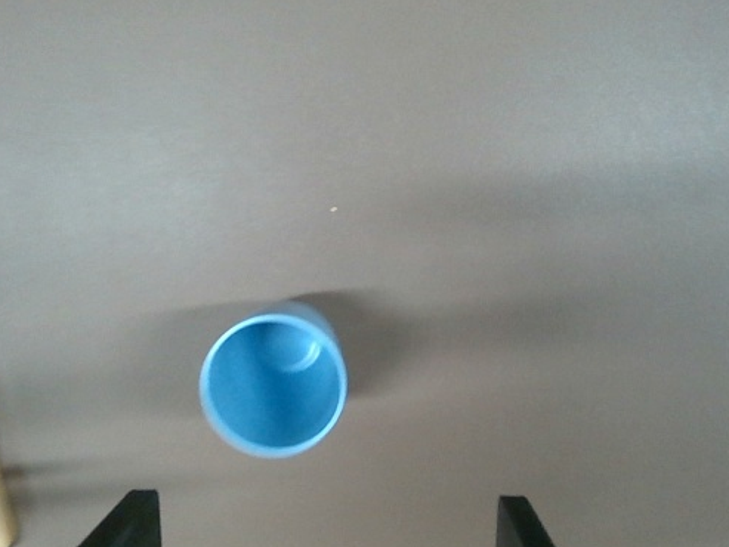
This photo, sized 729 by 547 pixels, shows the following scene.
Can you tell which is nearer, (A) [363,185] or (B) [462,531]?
(A) [363,185]

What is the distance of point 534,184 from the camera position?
1.315 feet

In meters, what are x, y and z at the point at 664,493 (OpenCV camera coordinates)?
(0.238, 0.174, 0.441)

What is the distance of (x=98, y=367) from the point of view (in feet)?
1.327

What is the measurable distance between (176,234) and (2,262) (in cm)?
12.1

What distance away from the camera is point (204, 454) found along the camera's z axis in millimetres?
418

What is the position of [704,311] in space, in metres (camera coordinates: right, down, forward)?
(0.252, 0.028, 0.420)

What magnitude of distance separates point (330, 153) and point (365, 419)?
192mm

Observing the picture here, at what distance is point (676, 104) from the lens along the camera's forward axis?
0.398 metres

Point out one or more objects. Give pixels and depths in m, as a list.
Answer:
- cup (274, 385): 0.391 m

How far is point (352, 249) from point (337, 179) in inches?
1.90

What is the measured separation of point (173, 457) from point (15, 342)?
0.452 feet

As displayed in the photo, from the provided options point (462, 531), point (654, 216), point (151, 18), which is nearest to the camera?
point (151, 18)

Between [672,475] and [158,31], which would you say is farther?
[672,475]

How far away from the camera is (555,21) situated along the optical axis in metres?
0.386

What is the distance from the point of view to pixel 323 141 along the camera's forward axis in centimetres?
39.0

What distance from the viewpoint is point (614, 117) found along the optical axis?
0.397m

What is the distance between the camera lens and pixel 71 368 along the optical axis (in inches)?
15.88
